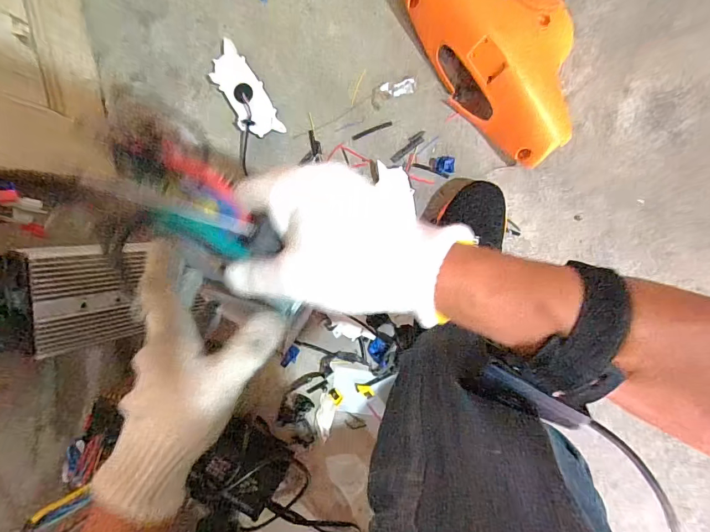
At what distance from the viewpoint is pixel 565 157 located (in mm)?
579

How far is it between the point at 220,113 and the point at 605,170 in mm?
583

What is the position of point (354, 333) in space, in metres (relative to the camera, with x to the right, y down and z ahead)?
(0.000, 0.108, 0.620)

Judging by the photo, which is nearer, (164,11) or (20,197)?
(20,197)

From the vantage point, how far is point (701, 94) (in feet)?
1.786

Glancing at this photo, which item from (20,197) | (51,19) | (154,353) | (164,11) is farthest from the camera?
(164,11)

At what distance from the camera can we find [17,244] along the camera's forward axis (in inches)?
18.08

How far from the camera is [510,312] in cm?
18.8

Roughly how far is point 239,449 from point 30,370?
0.315m

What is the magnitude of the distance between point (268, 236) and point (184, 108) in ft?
1.590

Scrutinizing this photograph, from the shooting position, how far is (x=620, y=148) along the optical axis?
570mm

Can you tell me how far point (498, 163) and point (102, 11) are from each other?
638mm

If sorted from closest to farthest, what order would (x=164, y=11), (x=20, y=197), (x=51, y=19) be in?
(x=20, y=197)
(x=51, y=19)
(x=164, y=11)

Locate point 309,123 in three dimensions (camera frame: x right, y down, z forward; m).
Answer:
(-0.070, -0.220, 0.600)

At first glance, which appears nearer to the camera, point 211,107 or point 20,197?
point 20,197

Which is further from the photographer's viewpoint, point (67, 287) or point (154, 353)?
point (67, 287)

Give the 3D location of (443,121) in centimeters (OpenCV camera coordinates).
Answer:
(13.2, -21.6, 58.4)

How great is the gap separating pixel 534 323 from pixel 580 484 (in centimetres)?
36.6

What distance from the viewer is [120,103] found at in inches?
23.43

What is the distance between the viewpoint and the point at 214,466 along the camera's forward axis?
61.3 cm

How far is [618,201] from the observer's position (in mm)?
581

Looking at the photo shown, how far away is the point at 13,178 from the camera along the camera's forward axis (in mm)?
441

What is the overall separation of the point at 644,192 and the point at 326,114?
487mm
